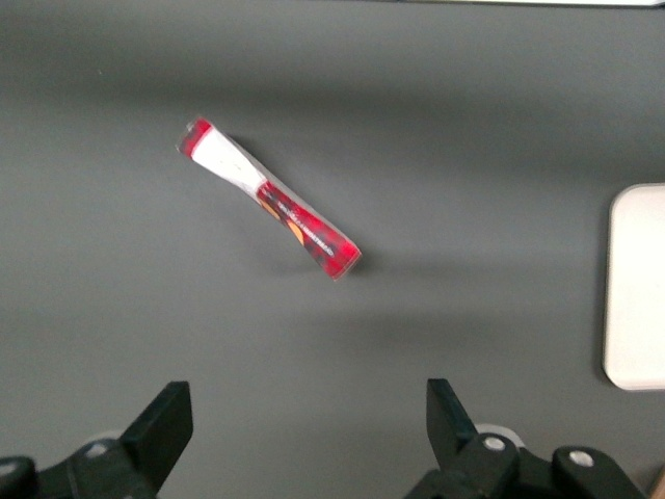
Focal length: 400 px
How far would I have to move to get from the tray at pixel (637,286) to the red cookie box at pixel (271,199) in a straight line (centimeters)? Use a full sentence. In the real scene, the tray at pixel (637,286) and the red cookie box at pixel (271,199) are separated by 47.9 cm, point to point.
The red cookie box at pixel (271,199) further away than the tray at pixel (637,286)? no
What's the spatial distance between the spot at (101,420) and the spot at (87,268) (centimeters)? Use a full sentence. Measured in 3D, the distance from the spot at (101,420) to the spot at (87,268) is 21.0 cm.
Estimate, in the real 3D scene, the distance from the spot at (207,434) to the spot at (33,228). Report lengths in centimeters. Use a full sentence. The distance from the spot at (207,434) to the spot at (33,228) is 35.2 cm.
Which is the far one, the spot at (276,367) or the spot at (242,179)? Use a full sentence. Out of the spot at (276,367) and the spot at (242,179), the one further from the camera is the spot at (276,367).
